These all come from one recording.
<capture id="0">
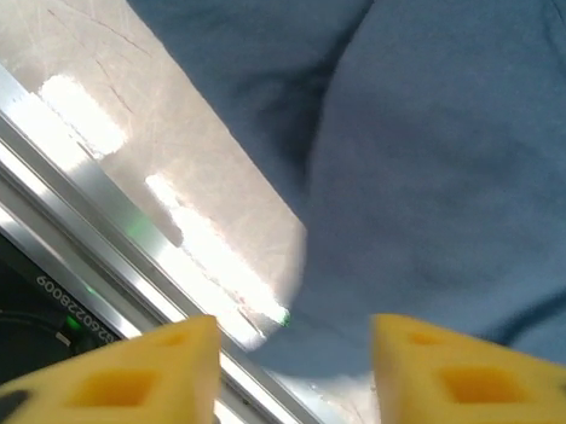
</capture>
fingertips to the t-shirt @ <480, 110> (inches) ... 5.9
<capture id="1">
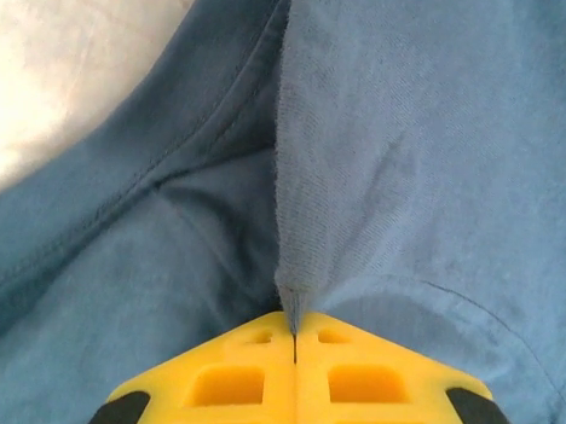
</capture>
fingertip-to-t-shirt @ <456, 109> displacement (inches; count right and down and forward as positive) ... (+1.9, -1.0, +2.5)
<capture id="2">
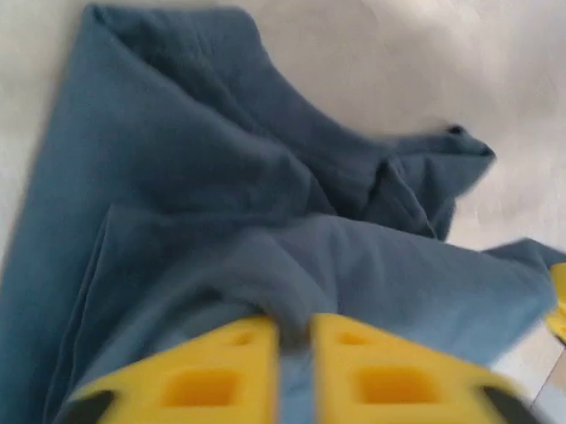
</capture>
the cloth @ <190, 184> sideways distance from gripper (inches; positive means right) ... -1.4
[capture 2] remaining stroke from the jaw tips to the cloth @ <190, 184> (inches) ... 2.9
